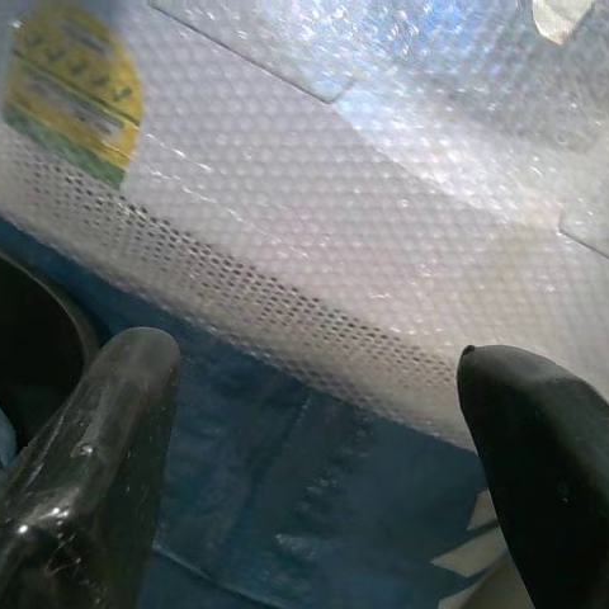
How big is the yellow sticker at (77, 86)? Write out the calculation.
Physical size ≈ 7.8 cm
Opposite edges: (14, 48), (138, 123)
Size in pixels = sqrt((138 - 14)^2 + (123 - 48)^2) = 145 px
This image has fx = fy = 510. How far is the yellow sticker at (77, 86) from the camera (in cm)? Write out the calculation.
Depth = focal length * physical size / size in pixels = 510 * 7.8 / 145 = 27.4 cm
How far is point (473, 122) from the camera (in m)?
0.261
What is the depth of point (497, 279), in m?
0.302
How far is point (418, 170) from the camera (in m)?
0.272
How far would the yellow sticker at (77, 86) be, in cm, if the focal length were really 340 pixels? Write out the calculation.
Depth = focal length * physical size / size in pixels = 340 * 7.8 / 145 = 18.3 cm
